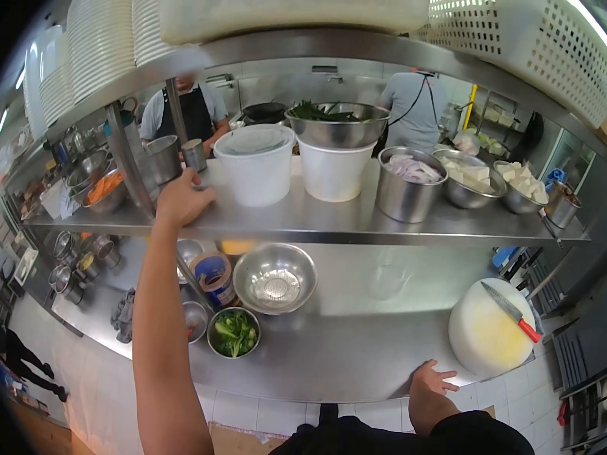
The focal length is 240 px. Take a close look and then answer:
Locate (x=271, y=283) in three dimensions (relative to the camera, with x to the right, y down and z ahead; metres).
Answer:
(-0.109, 0.187, 0.763)

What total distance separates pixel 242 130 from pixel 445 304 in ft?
2.779

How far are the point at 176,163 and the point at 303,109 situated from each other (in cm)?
34.5

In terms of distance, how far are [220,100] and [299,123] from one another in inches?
44.51

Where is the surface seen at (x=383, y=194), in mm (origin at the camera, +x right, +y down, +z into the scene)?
(133, -56, 372)

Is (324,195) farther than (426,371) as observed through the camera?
No

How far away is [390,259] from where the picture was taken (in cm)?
81.5

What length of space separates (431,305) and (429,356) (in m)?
0.209

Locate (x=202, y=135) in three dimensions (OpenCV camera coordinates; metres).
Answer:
(-0.636, -0.570, 1.281)

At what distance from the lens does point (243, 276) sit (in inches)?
28.19

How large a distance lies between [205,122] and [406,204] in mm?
1266

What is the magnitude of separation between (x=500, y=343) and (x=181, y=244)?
1176 millimetres

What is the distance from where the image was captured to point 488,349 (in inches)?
17.56

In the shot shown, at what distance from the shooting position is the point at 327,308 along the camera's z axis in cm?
76.2

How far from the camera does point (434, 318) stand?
67.5 centimetres

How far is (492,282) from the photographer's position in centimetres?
63.2

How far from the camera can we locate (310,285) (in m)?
0.729

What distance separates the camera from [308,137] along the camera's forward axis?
0.341 m

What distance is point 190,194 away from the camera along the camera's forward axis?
37.1 cm
